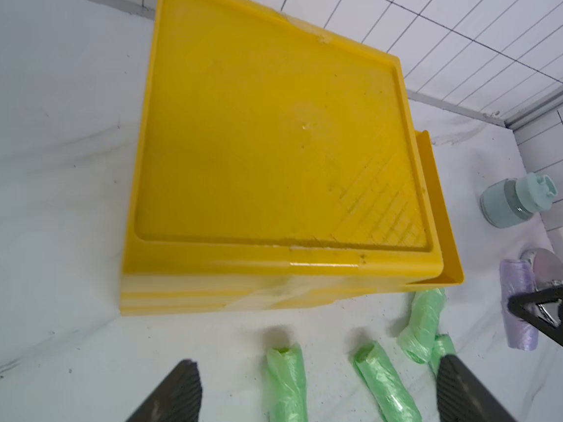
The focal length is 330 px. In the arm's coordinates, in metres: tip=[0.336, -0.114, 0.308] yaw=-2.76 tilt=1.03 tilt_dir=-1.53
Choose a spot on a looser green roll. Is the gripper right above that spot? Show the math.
Looser green roll: at (401, 415)
Where the gripper would land: (165, 364)
Gap right in the picture ~ 0.264 m
Gap up in the picture ~ -0.050 m
Picture right, in the arm's axes = (cos(yaw), sin(yaw)) = (cos(-2.76), sin(-2.76)) = (-0.928, -0.372)
Picture up, in the arm's axes = (-sin(yaw), cos(yaw)) = (0.372, -0.928)
Move = gap right * picture right + gap up * picture up = 0.264 * (-0.928, -0.372) + (-0.050) * (0.372, -0.928) = (-0.264, -0.052) m
Goal = tip + move = (0.336, -0.114) + (-0.264, -0.052) = (0.072, -0.166) m
Distance to move = sqrt((-0.264)**2 + (-0.052)**2) = 0.269 m
Lined up (within 0.02 m)? 0.269 >= 0.02, so no
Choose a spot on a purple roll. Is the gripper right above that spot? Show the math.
Purple roll: at (516, 275)
Where the gripper would land: (165, 364)
Gap right in the picture ~ 0.397 m
Gap up in the picture ~ 0.096 m
Picture right, in the arm's axes = (cos(yaw), sin(yaw)) = (cos(-2.76), sin(-2.76)) = (-0.928, -0.372)
Picture up, in the arm's axes = (-sin(yaw), cos(yaw)) = (0.372, -0.928)
Move = gap right * picture right + gap up * picture up = 0.397 * (-0.928, -0.372) + 0.096 * (0.372, -0.928) = (-0.333, -0.237) m
Goal = tip + move = (0.336, -0.114) + (-0.333, -0.237) = (0.003, -0.351) m
Distance to move = sqrt((-0.333)**2 + (-0.237)**2) = 0.409 m
Lined up (within 0.02 m)? 0.409 >= 0.02, so no
